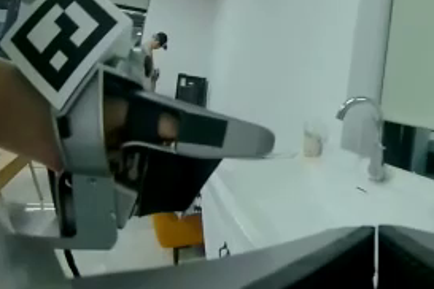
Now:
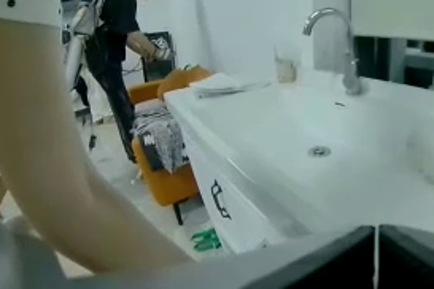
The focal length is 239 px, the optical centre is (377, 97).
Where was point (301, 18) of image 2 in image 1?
[336, 103]
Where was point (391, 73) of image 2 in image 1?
[414, 159]
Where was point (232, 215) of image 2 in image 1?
hidden
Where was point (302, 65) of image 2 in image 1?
[329, 142]
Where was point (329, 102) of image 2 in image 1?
[351, 185]
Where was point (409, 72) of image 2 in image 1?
[432, 158]
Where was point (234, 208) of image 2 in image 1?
hidden
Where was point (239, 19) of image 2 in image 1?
[276, 86]
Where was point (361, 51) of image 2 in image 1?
[388, 137]
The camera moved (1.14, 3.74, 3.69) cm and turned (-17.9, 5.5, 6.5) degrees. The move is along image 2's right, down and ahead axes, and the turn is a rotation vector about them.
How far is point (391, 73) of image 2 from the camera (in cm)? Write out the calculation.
Match in image 1: (414, 159)
Lens distortion: small
Corrected for the turn = (414, 159) rotated by (17.9, -5.5, -6.5) degrees = (392, 80)
Disparity in y = 80 - 73 = 7 px, too small to triangulate
Depth by eye: about 130.9 cm
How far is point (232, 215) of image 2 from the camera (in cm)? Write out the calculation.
Match in image 1: hidden, so can't triangulate
Depth by eye: about 54.5 cm
